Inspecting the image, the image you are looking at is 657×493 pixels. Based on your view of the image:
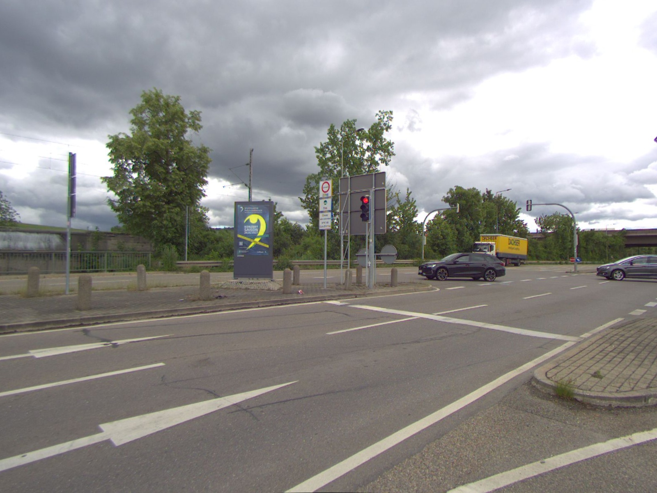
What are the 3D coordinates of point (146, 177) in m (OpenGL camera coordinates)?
(-10.41, 3.77, -23.19)

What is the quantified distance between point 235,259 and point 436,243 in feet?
134

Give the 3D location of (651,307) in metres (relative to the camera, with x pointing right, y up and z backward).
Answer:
(9.37, -1.69, -11.69)

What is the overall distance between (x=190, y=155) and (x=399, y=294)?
16115 millimetres

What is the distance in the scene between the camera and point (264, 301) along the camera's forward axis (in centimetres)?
1056

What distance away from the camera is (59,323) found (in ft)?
24.2

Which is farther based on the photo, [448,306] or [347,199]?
[347,199]

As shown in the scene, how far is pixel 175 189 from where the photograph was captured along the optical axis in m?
24.8

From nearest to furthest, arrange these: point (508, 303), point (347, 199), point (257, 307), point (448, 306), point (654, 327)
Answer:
point (654, 327)
point (257, 307)
point (448, 306)
point (508, 303)
point (347, 199)

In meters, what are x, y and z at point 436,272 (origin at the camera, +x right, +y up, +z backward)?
(5.80, -1.34, -21.61)

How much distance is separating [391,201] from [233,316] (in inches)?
1526

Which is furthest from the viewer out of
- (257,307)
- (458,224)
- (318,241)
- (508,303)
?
(458,224)

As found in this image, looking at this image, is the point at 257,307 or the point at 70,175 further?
the point at 70,175

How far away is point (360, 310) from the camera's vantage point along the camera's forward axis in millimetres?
9719

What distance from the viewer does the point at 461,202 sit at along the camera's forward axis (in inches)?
2119

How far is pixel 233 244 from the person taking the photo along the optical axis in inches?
566

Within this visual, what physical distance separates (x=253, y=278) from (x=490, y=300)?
7524mm

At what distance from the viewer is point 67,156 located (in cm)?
1107

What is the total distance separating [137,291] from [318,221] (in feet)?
20.3

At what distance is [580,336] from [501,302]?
4.65 m

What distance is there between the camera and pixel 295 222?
2210 inches

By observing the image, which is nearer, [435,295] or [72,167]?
[72,167]

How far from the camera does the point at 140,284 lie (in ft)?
40.2
